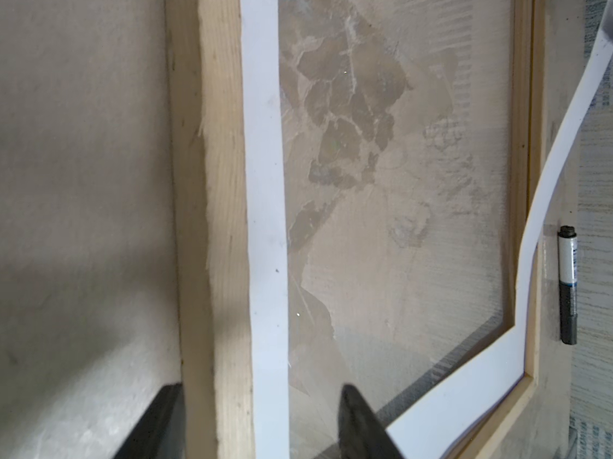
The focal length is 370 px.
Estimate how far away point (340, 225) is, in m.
0.17
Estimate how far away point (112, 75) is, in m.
0.10
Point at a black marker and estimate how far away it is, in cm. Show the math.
Position in the image: (565, 237)
Opposite edges: (567, 225), (568, 343)
Size in pixels = sqrt((568 - 567)^2 + (343 - 225)^2) = 118 px
True size ≈ 14.6 cm
Distance = focal length * true size / size in pixels = 370 * 14.6 / 118 = 45.8 cm
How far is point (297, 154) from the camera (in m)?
0.15
